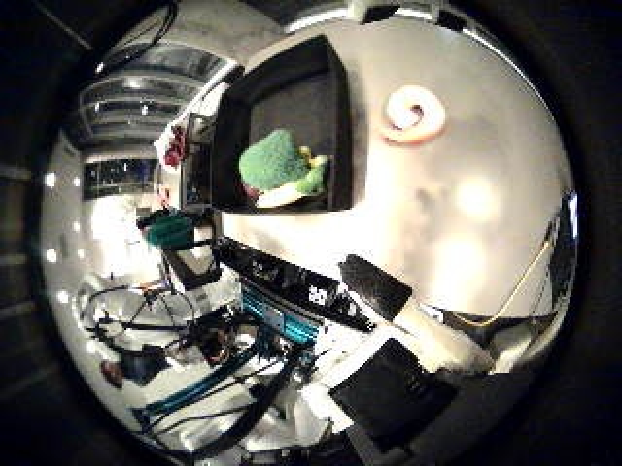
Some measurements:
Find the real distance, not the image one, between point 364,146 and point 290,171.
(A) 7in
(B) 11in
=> (A)
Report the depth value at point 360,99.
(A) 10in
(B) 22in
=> (A)
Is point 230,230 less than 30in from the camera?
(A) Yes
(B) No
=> (A)
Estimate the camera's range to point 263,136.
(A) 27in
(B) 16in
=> (B)
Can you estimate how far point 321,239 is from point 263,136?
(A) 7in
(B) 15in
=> (B)
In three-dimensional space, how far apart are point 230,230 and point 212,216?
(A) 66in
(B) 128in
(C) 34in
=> (A)
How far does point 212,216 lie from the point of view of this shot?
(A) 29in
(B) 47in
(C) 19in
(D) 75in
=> (D)
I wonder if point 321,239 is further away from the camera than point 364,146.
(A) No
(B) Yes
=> (B)
